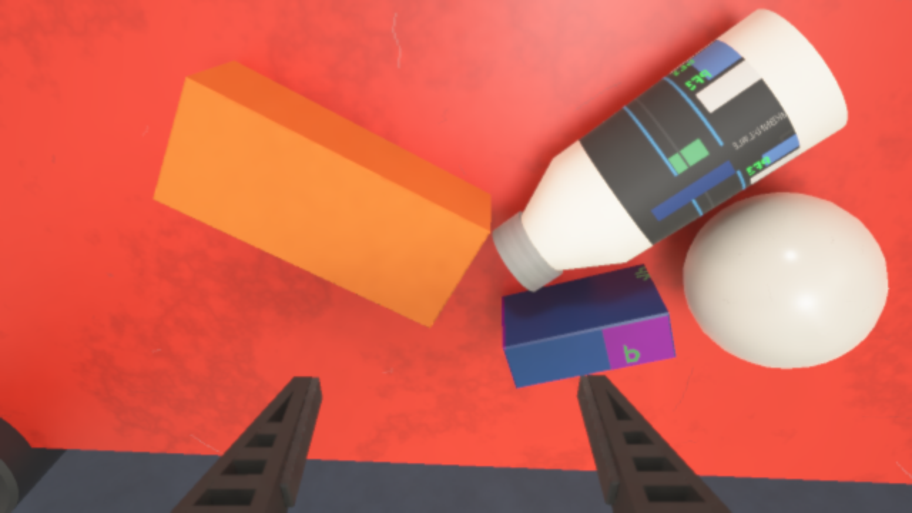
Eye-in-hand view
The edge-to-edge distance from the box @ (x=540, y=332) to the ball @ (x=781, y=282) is 0.009 meters.
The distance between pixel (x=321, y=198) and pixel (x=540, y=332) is 0.102 meters.
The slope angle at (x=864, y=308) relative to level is 25°.
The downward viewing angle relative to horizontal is 62°.
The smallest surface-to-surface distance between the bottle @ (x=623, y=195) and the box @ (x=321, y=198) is 0.004 meters.
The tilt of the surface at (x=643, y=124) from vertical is 32°.
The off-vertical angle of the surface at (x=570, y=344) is 89°.
